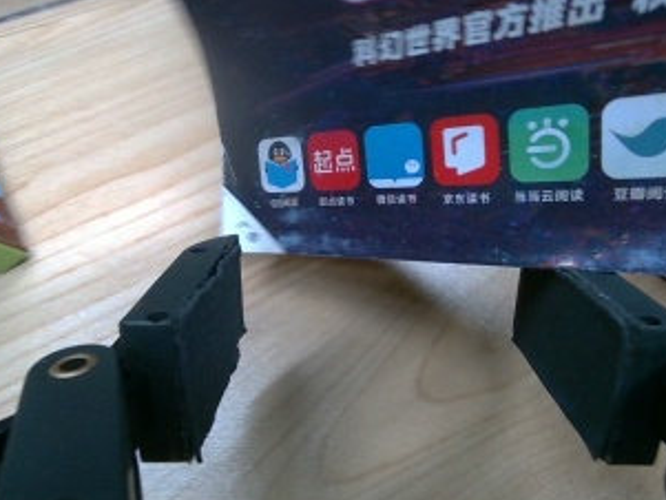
How do the surface at <554, 107> and the surface at <642, 282> compare, which is closer to the camera?
the surface at <554, 107>
the depth at the surface at <419, 45>? I need it in cm.
roughly 9 cm
When you look at this picture and think about how far things are from the camera, which would you say is nearer, the surface at <490, 127> or the surface at <54, 195>?
the surface at <490, 127>
From this vantage point, how far off is the surface at <430, 80>? I need it in cm.
roughly 9 cm
what depth is the surface at <594, 167> at
I need it in cm.
roughly 8 cm
what's the real distance the surface at <642, 282> to the surface at <594, 167>
I need it in cm.
roughly 7 cm
